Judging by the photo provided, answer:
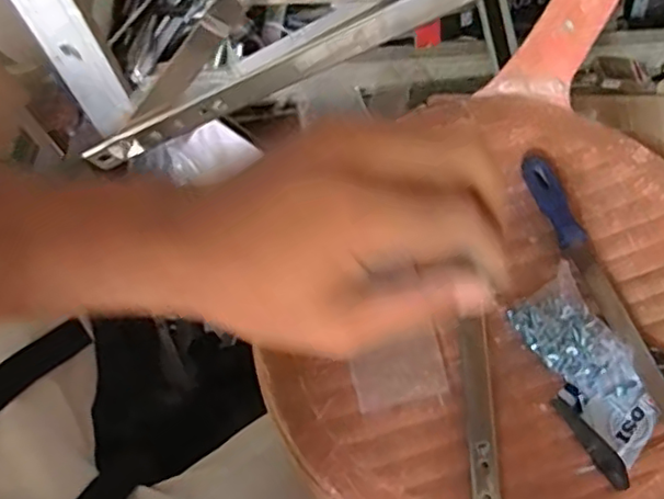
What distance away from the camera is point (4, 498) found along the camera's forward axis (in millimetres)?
573

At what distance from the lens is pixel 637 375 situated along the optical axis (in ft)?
1.411

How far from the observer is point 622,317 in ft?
1.466

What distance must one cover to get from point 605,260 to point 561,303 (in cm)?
6.4

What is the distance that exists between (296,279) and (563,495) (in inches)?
10.55

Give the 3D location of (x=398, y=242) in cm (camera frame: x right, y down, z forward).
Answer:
(2.5, -0.2, 23.6)

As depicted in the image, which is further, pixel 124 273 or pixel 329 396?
pixel 329 396

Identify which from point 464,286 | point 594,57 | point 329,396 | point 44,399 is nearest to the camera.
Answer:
point 464,286

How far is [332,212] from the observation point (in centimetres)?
23.9

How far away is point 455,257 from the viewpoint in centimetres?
24.3

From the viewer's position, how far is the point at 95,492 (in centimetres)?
54.3

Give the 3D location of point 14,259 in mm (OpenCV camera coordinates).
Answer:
(-120, 5, 272)

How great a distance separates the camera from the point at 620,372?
1.421 feet

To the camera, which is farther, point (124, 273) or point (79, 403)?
point (79, 403)

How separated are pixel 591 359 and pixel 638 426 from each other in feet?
0.183

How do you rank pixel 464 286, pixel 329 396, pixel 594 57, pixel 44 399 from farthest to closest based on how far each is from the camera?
pixel 594 57 > pixel 44 399 > pixel 329 396 > pixel 464 286

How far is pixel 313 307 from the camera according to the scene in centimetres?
24.4

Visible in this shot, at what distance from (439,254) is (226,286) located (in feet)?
0.267

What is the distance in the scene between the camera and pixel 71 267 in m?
0.268

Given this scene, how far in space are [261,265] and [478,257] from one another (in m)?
0.082

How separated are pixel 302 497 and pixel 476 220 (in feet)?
1.245

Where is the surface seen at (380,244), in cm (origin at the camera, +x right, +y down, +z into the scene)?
(1.9, -0.1, 23.6)
